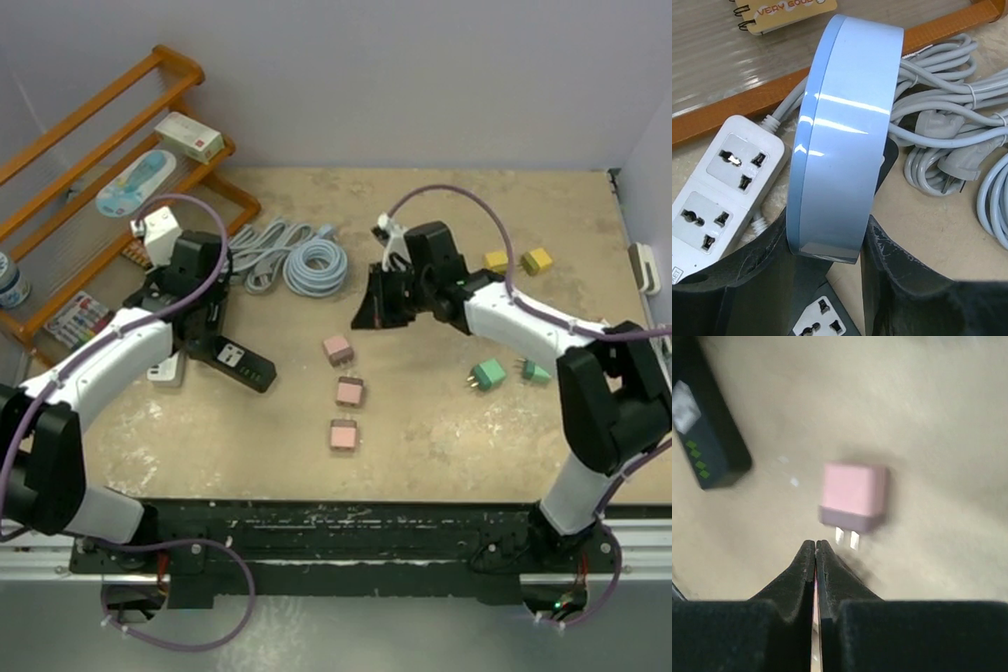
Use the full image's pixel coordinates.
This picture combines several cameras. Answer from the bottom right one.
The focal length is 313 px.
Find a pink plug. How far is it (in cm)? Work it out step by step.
Pixel: (854, 497)
Edge pixels: (821, 503), (885, 508)
Size in the image = √((885 − 821)² + (508 − 503)²) = 64 px
Real size ≈ 4.6 cm
Distance from the camera = focal length × real size ÷ size in the image = 313 × 4.6 ÷ 64 = 22.5 cm
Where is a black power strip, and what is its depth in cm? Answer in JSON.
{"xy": [718, 444], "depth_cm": 26.9}
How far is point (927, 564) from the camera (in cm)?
21.6
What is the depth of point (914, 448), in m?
0.208
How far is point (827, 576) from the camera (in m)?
0.097
